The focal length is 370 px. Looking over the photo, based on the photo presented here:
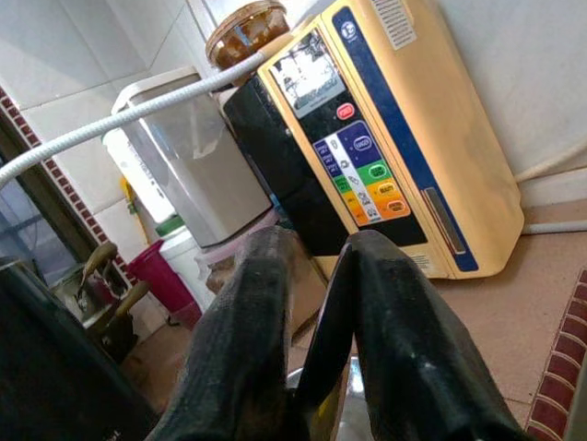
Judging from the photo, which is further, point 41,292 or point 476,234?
point 41,292

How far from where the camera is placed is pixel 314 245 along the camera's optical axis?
45.2 centimetres

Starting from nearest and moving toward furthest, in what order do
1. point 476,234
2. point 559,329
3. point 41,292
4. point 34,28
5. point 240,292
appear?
point 240,292 < point 559,329 < point 476,234 < point 41,292 < point 34,28

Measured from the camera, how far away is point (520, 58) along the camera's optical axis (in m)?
0.361

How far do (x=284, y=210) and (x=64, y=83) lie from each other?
0.607m

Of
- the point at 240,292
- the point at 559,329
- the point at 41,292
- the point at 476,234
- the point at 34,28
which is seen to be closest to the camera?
the point at 240,292

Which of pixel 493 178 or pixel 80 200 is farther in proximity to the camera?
pixel 80 200

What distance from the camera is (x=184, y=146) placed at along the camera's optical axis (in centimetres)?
43.1

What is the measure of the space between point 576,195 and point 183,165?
1.400ft

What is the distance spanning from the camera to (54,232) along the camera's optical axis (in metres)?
0.745

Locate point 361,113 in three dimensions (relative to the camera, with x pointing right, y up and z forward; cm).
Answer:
(5.8, 9.0, 31.3)

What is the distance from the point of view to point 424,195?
315 mm

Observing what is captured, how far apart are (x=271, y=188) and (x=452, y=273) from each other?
228 millimetres

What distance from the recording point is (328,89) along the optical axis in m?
0.322

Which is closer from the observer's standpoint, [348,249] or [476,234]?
[348,249]

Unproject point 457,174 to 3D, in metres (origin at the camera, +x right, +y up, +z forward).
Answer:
(0.135, 0.038, 0.304)

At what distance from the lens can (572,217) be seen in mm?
365

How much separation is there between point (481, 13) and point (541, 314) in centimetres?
28.9

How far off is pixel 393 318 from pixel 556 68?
401 mm

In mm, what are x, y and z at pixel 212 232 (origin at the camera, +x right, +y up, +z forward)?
(-96, -13, 438)

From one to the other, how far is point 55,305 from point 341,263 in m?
0.387

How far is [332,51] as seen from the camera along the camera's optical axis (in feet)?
0.991

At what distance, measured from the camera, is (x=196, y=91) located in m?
0.377
